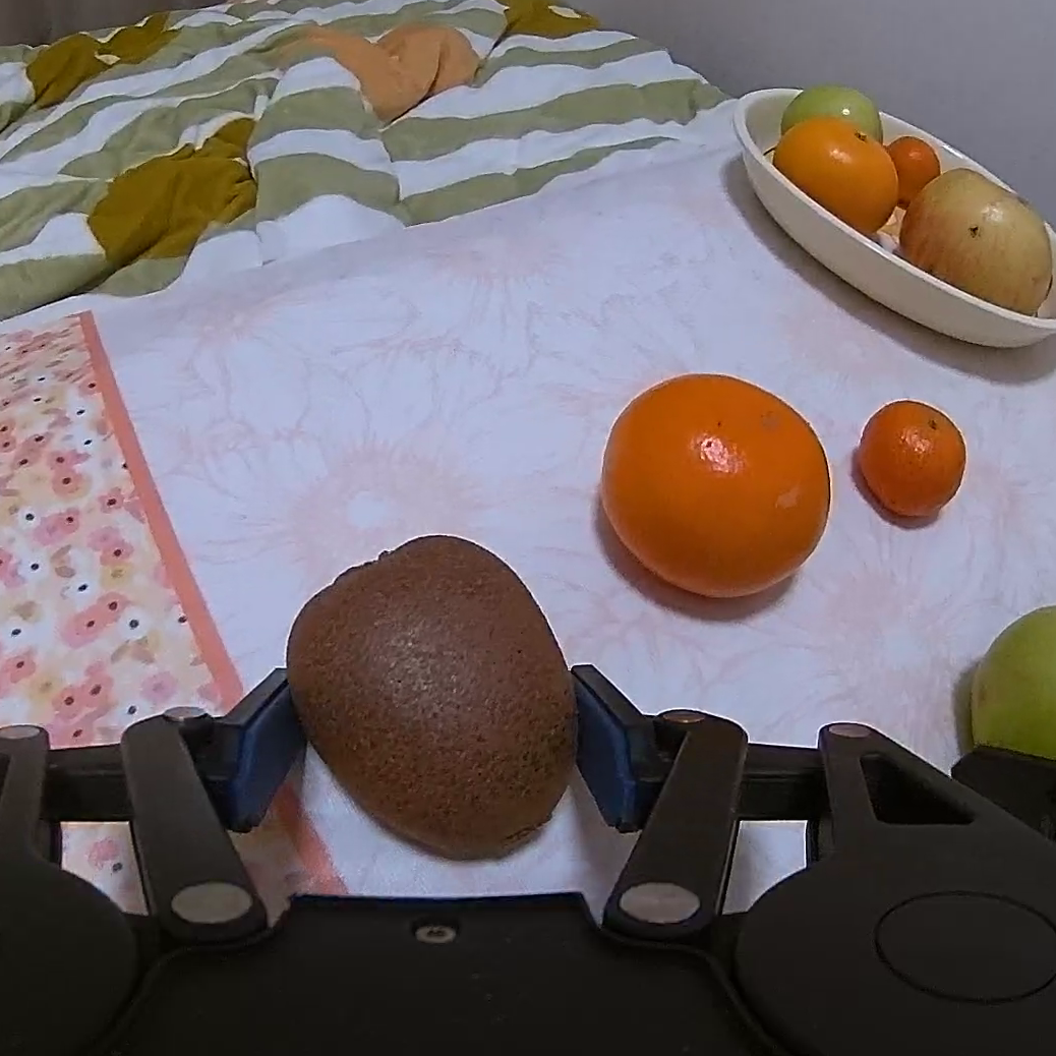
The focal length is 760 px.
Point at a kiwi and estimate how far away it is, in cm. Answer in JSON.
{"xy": [426, 664], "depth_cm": 12.8}
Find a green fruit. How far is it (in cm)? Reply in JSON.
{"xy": [828, 100], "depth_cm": 29.5}
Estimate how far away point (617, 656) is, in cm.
17.8
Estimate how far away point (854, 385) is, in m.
0.244
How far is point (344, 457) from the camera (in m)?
0.210
